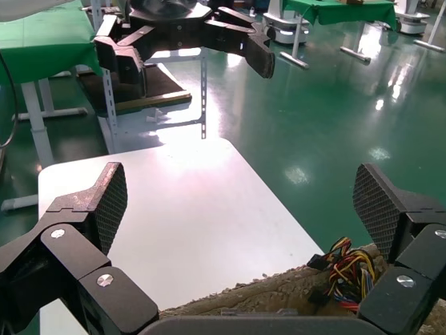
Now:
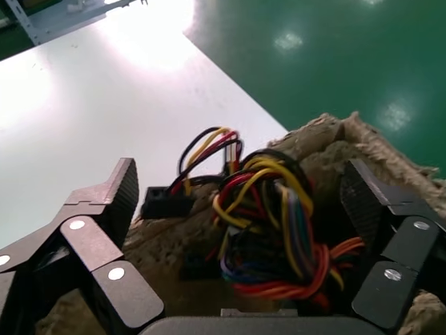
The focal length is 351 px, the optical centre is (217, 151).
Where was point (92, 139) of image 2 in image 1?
[183, 227]
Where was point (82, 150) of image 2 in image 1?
[176, 233]
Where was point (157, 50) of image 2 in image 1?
[232, 174]
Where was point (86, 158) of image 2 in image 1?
[179, 239]
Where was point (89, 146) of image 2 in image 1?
[181, 231]
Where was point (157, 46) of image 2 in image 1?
[232, 170]
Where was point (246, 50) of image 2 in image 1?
[273, 181]
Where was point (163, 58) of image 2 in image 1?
[236, 181]
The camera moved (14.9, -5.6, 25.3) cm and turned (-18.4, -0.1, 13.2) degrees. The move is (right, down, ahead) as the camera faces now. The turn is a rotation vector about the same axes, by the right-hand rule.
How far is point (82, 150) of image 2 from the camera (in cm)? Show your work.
Match in image 1: (176, 233)
Lens distortion: small
Corrected for the turn = (176, 233) rotated by (18.4, 0.1, -13.2) degrees = (184, 127)
Disparity in x = 184 - 82 = 102 px
Pixels from centre = 184 - 217 = -33 px
Depth = (focal length · move right - pixels from centre · move ahead) / disparity = (351 · 14.9 - (-33) · 25.3) / 102 = (5229.9 - (-834.9)) / 102 = 6064.8 / 102 = 59.5 cm
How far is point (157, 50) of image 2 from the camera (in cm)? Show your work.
Match in image 1: (232, 174)
Lens distortion: small
Corrected for the turn = (232, 174) rotated by (18.4, 0.1, -13.2) degrees = (225, 56)
Disparity in x = 225 - 157 = 68 px
Pixels from centre = 225 - 217 = 8 px
Depth = (focal length · move right - pixels from centre · move ahead) / disparity = (351 · 14.9 - 8 · 25.3) / 68 = (5229.9 - 202.4) / 68 = 5027.5 / 68 = 73.9 cm
